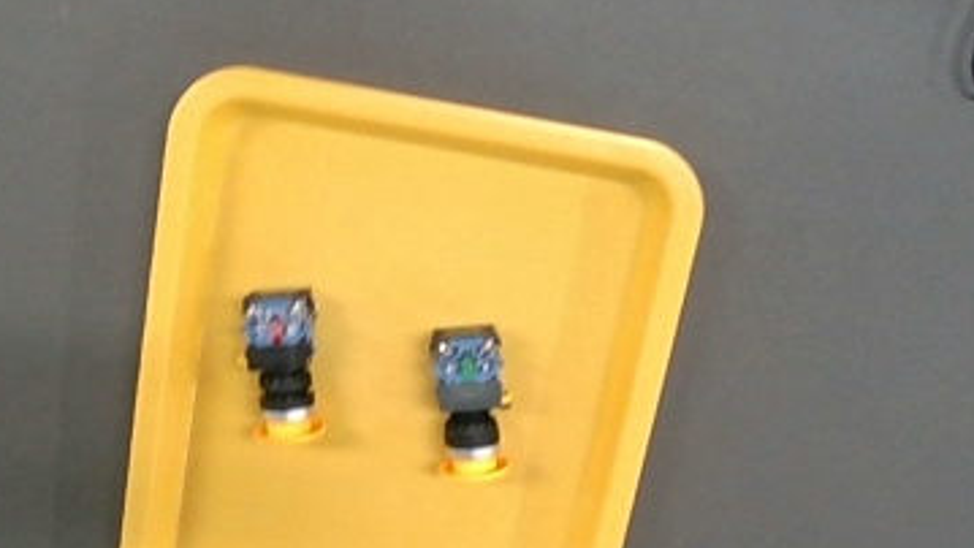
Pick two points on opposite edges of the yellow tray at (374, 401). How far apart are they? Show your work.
Real size ≈ 26.2 cm
Endpoints: (142, 359), (644, 450)
Apparent size = sqrt((644 - 142)^2 + (450 - 359)^2) = 510 px
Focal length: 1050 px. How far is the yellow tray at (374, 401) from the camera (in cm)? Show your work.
Depth = focal length * real size / apparent size = 1050 * 26.2 / 510 = 53.9 cm
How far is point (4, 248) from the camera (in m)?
0.560
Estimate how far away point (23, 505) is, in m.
0.597
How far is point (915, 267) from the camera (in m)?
0.538
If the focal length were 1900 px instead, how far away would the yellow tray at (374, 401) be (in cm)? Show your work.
Depth = focal length * real size / apparent size = 1900 * 26.2 / 510 = 97.6 cm
